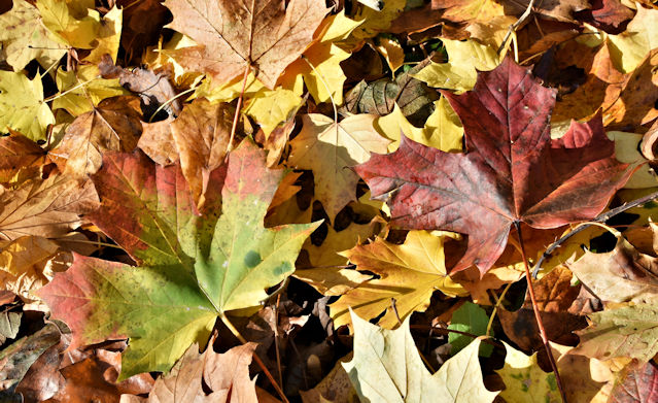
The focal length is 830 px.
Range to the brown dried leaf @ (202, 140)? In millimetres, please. around 522 mm
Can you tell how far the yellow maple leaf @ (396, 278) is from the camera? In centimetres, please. around 47.6 cm
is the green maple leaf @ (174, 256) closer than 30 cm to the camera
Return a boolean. false
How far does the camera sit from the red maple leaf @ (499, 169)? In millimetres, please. around 454 mm
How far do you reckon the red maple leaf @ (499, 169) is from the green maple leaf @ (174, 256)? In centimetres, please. around 19.0 cm
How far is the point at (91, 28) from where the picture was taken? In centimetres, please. around 58.7 cm
